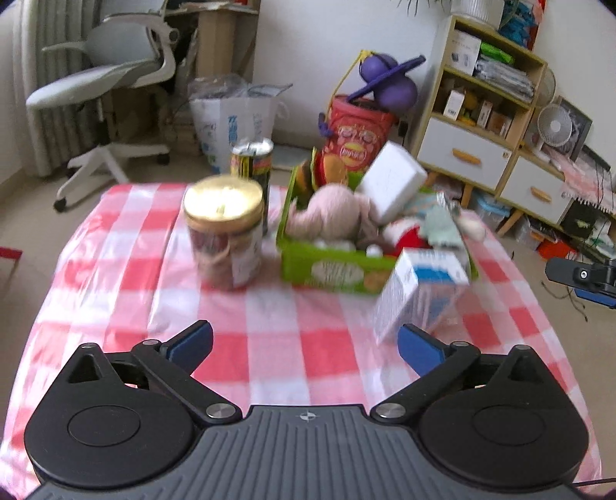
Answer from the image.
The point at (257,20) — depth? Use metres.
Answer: Approximately 0.983 m
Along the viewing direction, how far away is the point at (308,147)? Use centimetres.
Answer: Approximately 134.5 cm
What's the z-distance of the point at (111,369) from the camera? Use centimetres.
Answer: Approximately 6.7 cm
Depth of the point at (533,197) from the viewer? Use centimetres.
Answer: Approximately 90.6 cm
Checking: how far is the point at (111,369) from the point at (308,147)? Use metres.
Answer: Approximately 1.407 m
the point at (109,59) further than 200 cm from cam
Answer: No
